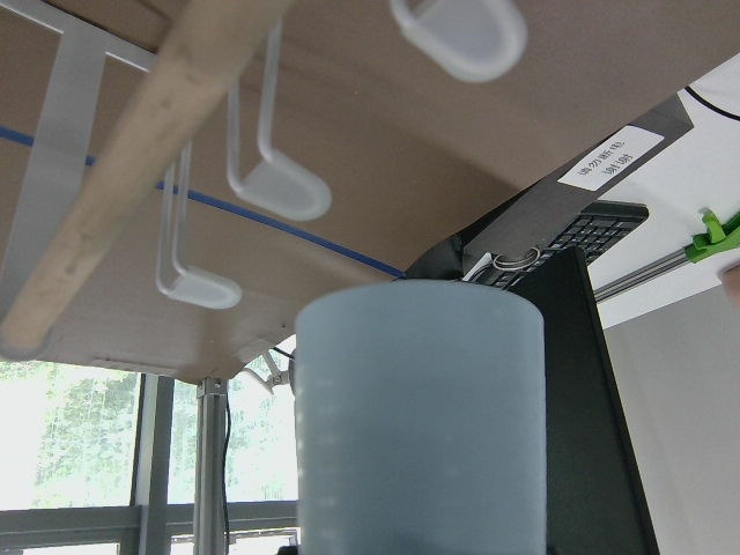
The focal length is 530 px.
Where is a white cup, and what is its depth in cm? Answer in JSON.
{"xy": [420, 375], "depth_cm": 12.1}
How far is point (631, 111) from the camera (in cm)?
36.9
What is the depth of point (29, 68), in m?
0.29
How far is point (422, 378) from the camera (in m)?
0.12
